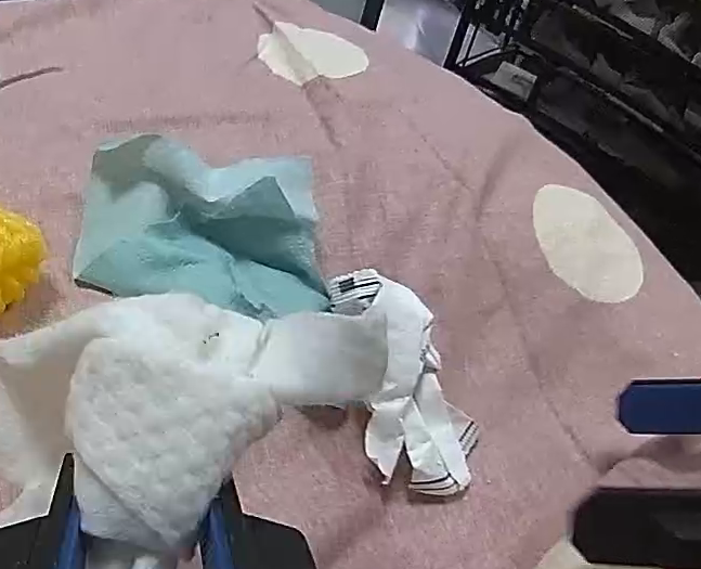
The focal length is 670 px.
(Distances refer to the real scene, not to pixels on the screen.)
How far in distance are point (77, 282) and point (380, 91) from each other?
0.191m

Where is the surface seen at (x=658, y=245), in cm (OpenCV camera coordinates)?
(39.0, -4.9, 76.5)

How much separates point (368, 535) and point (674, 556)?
0.111 m

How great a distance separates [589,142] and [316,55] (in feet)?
1.740

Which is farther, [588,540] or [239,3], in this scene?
[239,3]

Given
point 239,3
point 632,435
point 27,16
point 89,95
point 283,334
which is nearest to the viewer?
point 283,334

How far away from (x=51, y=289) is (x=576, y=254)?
0.224 metres

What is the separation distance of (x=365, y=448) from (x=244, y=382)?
13.5cm

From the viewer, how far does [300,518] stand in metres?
0.190

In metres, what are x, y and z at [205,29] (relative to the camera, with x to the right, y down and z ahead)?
(-0.071, -0.136, 0.331)

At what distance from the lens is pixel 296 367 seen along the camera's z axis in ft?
0.410

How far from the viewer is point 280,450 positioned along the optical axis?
0.209 metres

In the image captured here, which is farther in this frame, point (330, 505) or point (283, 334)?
point (330, 505)

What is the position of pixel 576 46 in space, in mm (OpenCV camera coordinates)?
(284, -273, 725)

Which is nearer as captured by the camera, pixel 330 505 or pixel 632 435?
pixel 330 505

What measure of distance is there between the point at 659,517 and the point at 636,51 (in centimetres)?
69.0

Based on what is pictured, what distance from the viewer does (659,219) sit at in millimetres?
757

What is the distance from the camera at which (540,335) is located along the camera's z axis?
0.274 m

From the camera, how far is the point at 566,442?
251 millimetres

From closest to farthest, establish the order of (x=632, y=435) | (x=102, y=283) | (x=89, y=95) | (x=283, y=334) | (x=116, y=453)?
1. (x=116, y=453)
2. (x=283, y=334)
3. (x=102, y=283)
4. (x=632, y=435)
5. (x=89, y=95)

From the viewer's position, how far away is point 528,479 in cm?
24.3

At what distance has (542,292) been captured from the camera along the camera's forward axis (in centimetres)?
28.0

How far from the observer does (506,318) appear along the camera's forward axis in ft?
0.902
